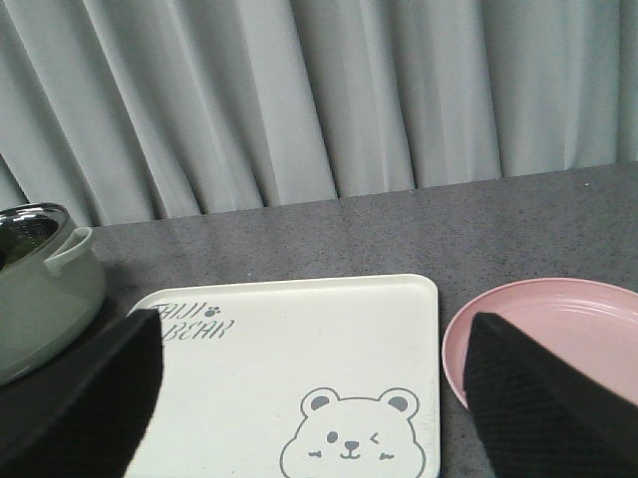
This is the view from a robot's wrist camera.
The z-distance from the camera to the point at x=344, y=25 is 69 cm.
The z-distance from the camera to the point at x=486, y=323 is 11 cm.
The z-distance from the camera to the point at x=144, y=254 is 79 cm.
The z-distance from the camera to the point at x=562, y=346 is 44 cm.
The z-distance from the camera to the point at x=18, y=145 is 87 cm.
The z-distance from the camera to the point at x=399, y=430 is 40 cm.
